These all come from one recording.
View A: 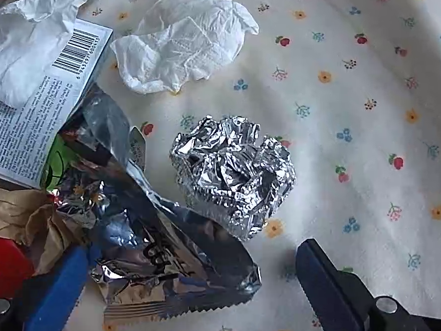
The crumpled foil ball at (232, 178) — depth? 4.0 inches
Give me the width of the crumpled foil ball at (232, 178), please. 1.7 inches
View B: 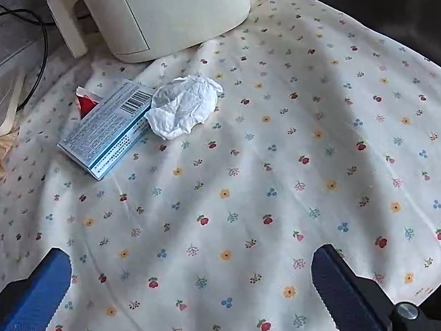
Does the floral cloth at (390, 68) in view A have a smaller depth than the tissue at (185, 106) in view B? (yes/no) yes
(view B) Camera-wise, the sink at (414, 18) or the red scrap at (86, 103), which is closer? the red scrap
